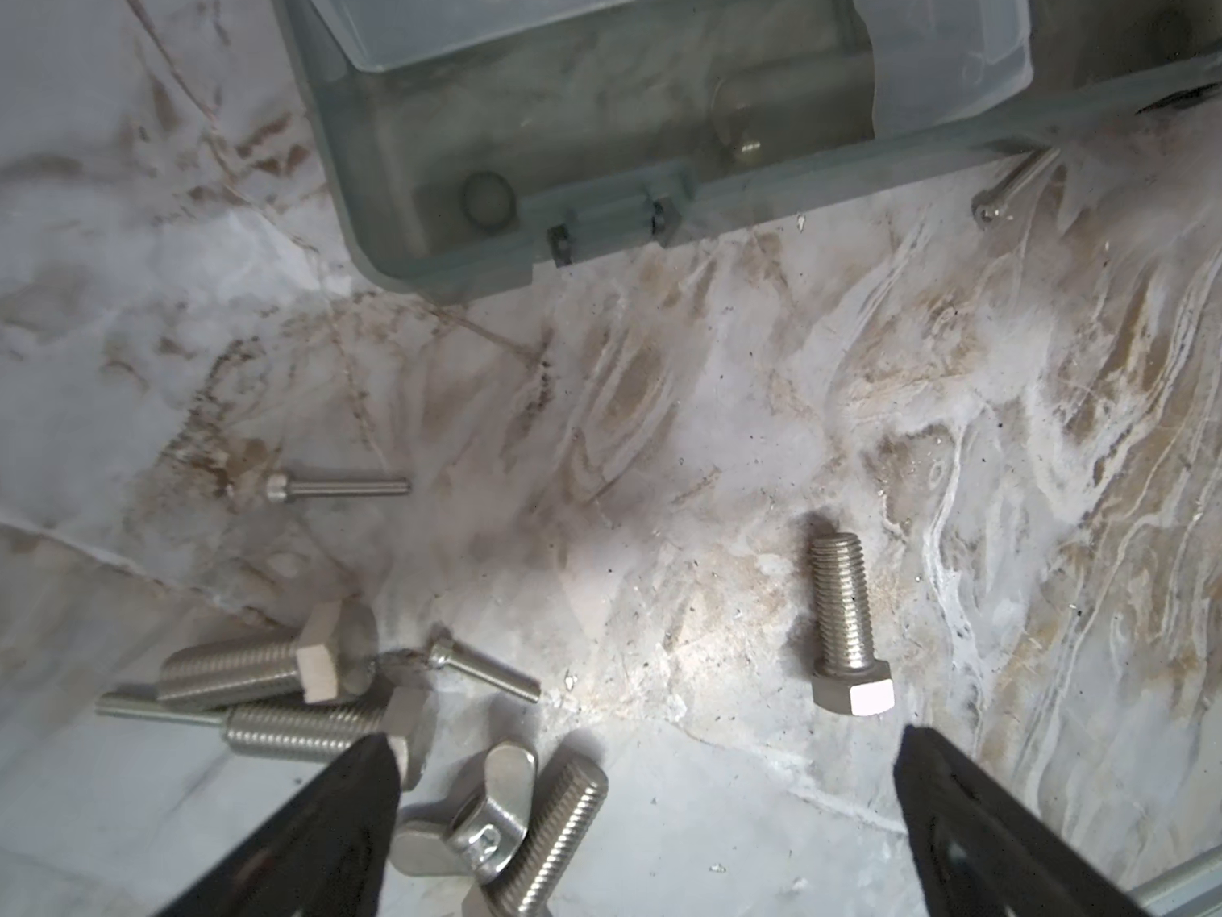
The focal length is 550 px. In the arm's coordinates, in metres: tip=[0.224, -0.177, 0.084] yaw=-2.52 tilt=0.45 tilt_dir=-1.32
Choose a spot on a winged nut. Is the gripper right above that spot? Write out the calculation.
Winged nut: at (473, 814)
Where the gripper would land: (603, 616)
Offset right in the picture: about -0.039 m
Offset up in the picture: about -0.047 m
Picture right, in the arm's axes = (cos(yaw), sin(yaw)) = (cos(-2.52), sin(-2.52)) = (-0.813, -0.582)
Picture up, in the arm's axes = (-sin(yaw), cos(yaw)) = (0.582, -0.813)
Move = offset right * picture right + offset up * picture up = -0.039 * (-0.813, -0.582) + (-0.047) * (0.582, -0.813) = (0.004, 0.061) m
New position = tip + move = (0.224, -0.177) + (0.004, 0.061) = (0.228, -0.116) m
Length of the move = sqrt(0.004^2 + 0.061^2) = 0.061 m
Lined up (within 0.02 m)? 0.061 >= 0.02, so no
